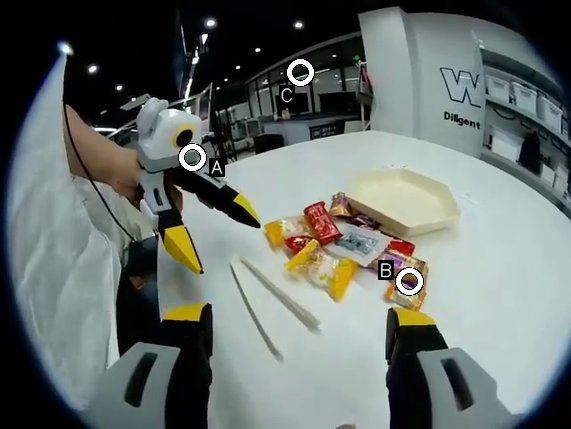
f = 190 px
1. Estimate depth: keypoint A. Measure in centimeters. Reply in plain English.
The camera sees keypoint A at a depth of 20 cm.
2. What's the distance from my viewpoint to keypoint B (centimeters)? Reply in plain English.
Looking through the camera, keypoint B is about 17 cm away.
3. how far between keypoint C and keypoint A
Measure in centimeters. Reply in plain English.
The real-world distance between keypoint C and keypoint A is approximately 494 cm.
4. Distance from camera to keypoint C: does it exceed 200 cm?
yes
